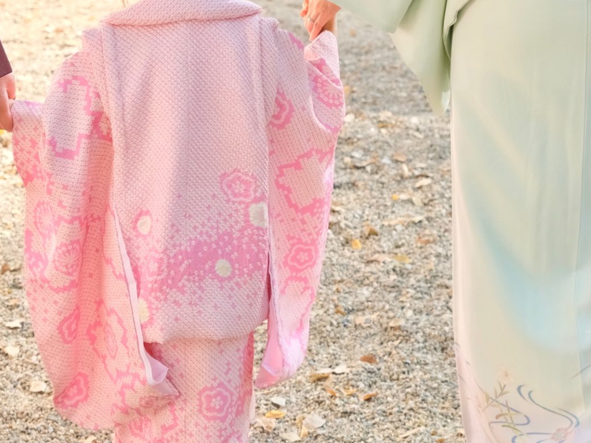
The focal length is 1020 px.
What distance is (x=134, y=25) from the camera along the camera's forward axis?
1913 mm

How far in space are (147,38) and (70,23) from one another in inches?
161

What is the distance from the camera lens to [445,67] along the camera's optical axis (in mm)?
2269

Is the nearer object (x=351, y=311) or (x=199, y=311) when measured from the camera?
(x=199, y=311)

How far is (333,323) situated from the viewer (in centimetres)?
319

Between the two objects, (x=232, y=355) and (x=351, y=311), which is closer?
(x=232, y=355)

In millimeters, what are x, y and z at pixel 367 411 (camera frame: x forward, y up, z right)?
(2769, -509, 191)

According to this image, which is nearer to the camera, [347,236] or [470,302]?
[470,302]

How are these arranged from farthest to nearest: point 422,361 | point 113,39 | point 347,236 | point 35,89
point 35,89
point 347,236
point 422,361
point 113,39

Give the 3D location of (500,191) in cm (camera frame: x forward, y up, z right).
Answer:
(213, 6, 42)

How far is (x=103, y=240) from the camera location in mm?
2076

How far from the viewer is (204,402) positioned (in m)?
2.12

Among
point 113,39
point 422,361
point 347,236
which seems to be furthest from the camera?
point 347,236

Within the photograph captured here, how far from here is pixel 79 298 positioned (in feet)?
6.96

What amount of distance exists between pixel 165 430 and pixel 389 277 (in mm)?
1437

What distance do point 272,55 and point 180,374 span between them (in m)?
0.68

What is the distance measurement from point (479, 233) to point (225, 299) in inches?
21.8

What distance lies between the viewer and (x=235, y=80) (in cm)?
194

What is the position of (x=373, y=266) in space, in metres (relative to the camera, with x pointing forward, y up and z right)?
(3.53, -0.15, 0.27)

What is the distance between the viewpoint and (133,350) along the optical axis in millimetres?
2049

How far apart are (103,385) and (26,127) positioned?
588 mm

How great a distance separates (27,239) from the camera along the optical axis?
207 centimetres

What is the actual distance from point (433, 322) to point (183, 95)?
1.55 meters
